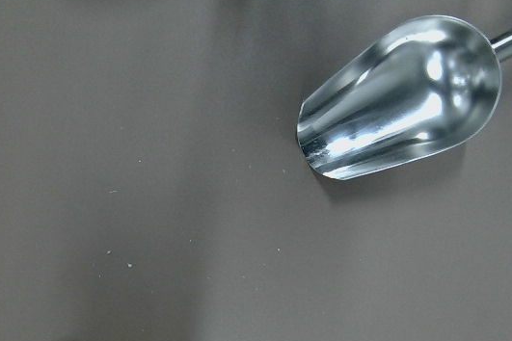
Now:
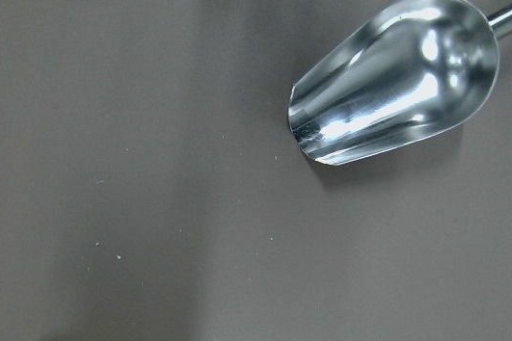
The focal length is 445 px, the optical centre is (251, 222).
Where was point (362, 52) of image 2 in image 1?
[369, 71]
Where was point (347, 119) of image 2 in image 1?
[353, 136]
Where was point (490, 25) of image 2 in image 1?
[493, 48]
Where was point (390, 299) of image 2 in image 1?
[393, 310]
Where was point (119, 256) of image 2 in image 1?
[129, 264]
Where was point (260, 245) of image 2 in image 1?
[267, 255]
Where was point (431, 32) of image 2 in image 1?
[436, 53]
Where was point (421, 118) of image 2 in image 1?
[425, 135]
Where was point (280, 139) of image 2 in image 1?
[288, 153]
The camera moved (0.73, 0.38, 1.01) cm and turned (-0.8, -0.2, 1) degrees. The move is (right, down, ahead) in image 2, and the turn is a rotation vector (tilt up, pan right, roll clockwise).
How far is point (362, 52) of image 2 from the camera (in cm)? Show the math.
In image 1: (369, 71)
Lens distortion: small
Without the rotation = (369, 71) rotated by (0.8, 0.2, -1) degrees = (369, 62)
Disparity in y = 62 - 52 = 10 px
Pixels from centre = 62 - 222 = -160 px
Depth = (focal length × move down - pixels from centre × move ahead) / disparity = (445 × 0.38 - (-160) × 1.01) / 10 = (169.1 - (-161.6)) / 10 = 330.7 / 10 = 33.1 cm
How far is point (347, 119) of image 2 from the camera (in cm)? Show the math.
In image 1: (353, 136)
Lens distortion: small
Without the rotation = (353, 136) rotated by (0.8, 0.2, -1) degrees = (353, 128)
Disparity in y = 128 - 119 = 9 px, too small to triangulate
Estimated depth ≈ 33.1 cm
